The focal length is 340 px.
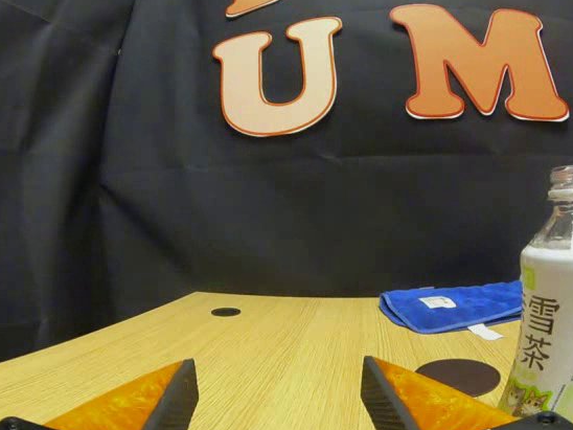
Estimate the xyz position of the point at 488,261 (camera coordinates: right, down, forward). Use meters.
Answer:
(0.442, 0.111, 0.628)

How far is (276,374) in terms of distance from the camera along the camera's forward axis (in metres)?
0.339

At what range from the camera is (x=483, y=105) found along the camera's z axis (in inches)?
23.49

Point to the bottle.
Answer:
(568,304)

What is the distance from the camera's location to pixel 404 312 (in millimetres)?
528

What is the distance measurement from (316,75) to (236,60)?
226 millimetres

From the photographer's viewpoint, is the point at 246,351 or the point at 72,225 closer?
the point at 246,351

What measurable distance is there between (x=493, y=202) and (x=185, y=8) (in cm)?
105.7

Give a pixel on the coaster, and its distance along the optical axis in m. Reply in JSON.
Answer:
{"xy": [459, 375], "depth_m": 0.301}

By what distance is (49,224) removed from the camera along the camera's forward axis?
73.6 cm

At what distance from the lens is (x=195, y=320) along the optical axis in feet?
1.742

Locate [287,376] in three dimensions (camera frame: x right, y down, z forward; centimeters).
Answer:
(0.2, 20.4, 33.5)

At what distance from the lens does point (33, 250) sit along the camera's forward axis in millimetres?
692

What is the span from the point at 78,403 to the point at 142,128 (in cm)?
81.9

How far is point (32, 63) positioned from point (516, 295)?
4.227 ft

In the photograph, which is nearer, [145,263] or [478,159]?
[478,159]

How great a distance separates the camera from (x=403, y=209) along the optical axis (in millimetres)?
668

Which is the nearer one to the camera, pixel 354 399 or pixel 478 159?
pixel 354 399

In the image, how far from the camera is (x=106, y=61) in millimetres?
868
